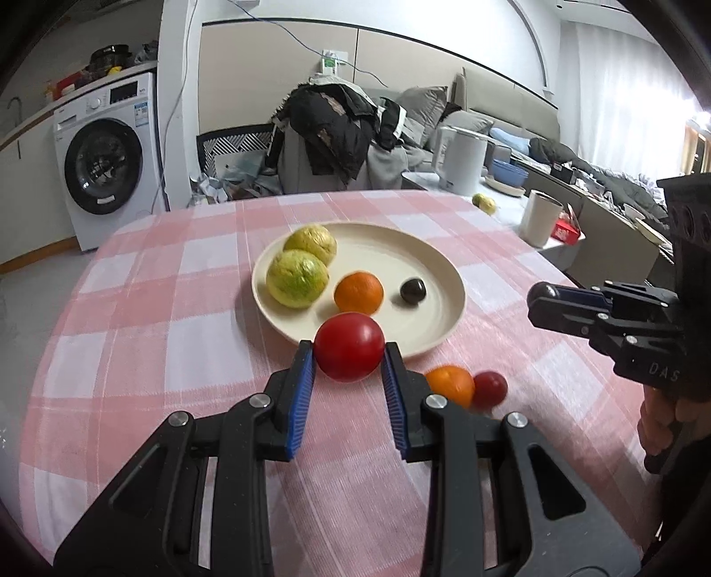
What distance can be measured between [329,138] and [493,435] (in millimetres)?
1087

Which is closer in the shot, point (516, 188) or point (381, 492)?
point (381, 492)

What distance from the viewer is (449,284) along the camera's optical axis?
26.4 cm

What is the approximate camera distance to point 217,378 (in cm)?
17.5

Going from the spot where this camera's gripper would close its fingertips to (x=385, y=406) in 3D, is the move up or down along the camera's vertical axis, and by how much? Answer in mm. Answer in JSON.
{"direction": "down", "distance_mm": 54}

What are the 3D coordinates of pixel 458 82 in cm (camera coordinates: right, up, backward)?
(90.9, 161.3, -168.7)

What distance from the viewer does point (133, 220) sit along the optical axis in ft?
3.345

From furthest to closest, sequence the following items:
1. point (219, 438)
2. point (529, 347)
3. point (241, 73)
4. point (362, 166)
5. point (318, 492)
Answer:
point (241, 73) → point (362, 166) → point (529, 347) → point (318, 492) → point (219, 438)

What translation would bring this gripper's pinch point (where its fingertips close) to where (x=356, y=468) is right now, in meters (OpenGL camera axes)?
(0.005, -0.080, -0.006)

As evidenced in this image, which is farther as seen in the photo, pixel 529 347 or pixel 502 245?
pixel 502 245

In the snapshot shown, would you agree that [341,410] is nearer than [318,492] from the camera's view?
No

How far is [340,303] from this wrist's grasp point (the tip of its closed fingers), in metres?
0.093

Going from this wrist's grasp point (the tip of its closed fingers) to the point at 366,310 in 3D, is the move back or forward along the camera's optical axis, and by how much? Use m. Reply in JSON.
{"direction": "forward", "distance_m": 0.089}

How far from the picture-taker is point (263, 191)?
1.480 m

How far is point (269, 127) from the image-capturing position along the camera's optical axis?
1.537m

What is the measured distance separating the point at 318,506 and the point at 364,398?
0.274 ft

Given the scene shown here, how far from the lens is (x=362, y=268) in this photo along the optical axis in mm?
293

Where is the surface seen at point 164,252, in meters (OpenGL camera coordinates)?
(-0.238, 0.033, -0.296)

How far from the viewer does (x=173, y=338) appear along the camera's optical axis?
0.647 ft

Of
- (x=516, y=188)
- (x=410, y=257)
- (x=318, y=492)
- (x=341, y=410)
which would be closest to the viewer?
(x=318, y=492)

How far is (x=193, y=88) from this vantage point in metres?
1.067

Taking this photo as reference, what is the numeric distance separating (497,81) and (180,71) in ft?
8.019

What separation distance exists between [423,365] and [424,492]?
0.101 meters

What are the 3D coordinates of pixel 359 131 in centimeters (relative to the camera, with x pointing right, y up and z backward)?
(4.9, 63.3, -105.8)

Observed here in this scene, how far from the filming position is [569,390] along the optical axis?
175 millimetres

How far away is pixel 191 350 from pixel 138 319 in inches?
3.11

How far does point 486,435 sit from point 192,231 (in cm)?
39.8
